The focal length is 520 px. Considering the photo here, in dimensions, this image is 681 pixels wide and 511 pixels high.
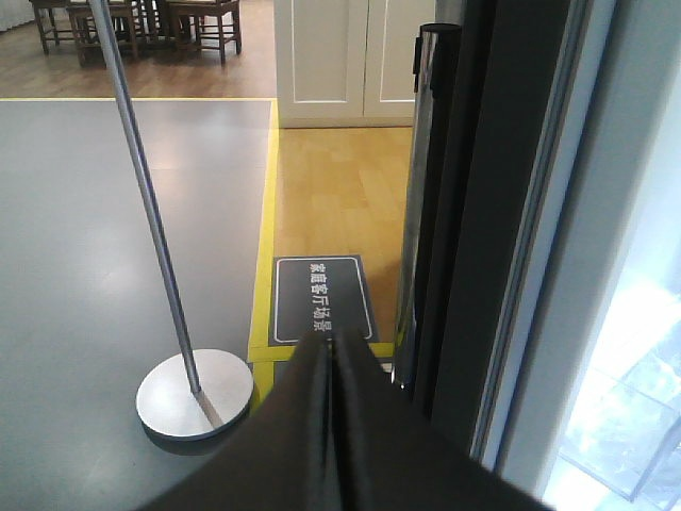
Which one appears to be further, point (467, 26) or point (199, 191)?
point (199, 191)

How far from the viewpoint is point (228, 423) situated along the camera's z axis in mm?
1221

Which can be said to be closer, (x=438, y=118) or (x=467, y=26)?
(x=467, y=26)

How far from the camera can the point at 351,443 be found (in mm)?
78

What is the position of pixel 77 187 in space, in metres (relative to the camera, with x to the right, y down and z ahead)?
(-1.140, -0.208, 2.403)

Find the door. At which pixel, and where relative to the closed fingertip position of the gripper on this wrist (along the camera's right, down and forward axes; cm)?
[467,213], offset (8.2, -4.2, 19.5)

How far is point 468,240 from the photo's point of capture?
322 mm

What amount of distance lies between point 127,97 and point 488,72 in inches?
30.90

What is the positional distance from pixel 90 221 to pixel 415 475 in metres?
2.280

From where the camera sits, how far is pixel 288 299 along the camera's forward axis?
1677 mm

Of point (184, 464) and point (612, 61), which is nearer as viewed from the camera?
point (612, 61)

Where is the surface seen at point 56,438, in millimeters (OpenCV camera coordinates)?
(-632, 473, 1238)

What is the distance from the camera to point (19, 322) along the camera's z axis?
1602mm

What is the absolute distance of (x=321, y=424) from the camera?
0.082 metres

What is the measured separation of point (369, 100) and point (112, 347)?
82.57 inches

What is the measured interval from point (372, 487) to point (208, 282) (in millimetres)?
1761

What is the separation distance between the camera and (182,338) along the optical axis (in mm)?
1196

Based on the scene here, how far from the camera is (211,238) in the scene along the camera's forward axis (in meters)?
2.008
